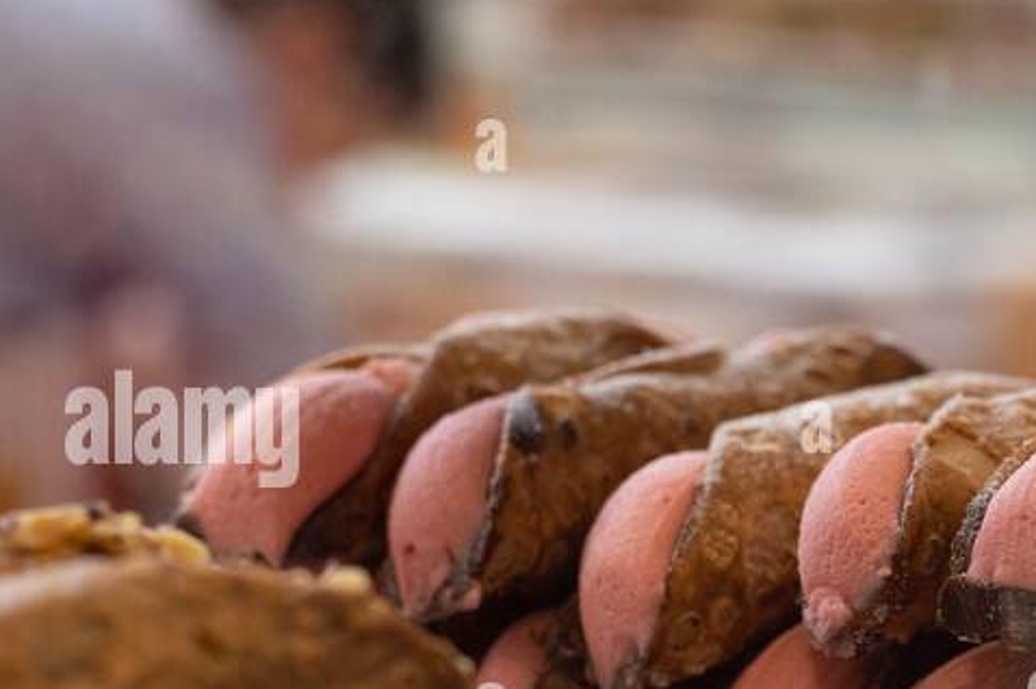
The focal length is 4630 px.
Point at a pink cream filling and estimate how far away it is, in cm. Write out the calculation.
Pixel: (633, 562)
Opposite edges: (599, 687), (668, 453)
Span in the image = √((668 - 599)² + (687 - 453)²) = 244 px
Real span ≈ 4.2 cm
Depth = focal length × real span / span in the image = 4630 × 4.2 / 244 = 79.7 cm
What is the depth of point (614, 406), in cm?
83.1
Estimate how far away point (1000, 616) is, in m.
0.763
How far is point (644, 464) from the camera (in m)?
0.824
